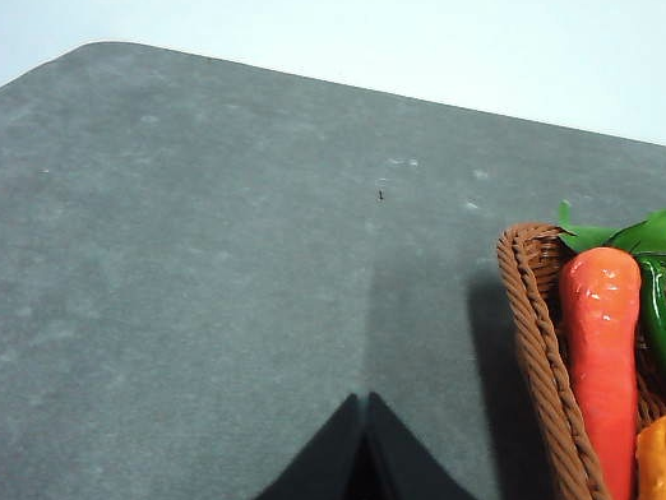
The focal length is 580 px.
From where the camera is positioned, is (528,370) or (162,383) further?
(162,383)

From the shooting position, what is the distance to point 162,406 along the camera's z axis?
0.267m

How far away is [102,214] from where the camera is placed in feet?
1.287

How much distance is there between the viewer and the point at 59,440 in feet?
0.804

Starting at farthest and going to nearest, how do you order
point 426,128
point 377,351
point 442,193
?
point 426,128, point 442,193, point 377,351

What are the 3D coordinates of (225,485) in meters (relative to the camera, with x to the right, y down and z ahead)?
(-0.044, 0.096, 0.237)

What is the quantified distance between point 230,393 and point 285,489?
20.0 cm

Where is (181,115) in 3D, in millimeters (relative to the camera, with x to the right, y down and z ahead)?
(-141, -126, 560)

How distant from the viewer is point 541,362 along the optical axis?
9.14 inches

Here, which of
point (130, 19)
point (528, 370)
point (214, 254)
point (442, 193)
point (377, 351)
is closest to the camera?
point (528, 370)

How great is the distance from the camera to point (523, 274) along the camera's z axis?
0.931ft

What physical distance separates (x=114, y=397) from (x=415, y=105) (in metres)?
0.547

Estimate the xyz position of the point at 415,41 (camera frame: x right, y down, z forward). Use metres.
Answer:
(0.098, -0.249, 0.696)

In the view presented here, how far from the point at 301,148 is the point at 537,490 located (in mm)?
369

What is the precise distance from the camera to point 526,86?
0.712m

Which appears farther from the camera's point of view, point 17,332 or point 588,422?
point 17,332

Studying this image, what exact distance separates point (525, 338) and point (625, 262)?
0.087m

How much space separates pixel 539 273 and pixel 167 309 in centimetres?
20.8

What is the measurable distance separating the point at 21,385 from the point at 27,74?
16.52 inches

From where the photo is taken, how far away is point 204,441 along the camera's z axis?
254 mm

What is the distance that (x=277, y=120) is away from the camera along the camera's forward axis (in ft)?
1.930

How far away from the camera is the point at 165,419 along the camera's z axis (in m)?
0.261

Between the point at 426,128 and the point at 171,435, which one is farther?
the point at 426,128
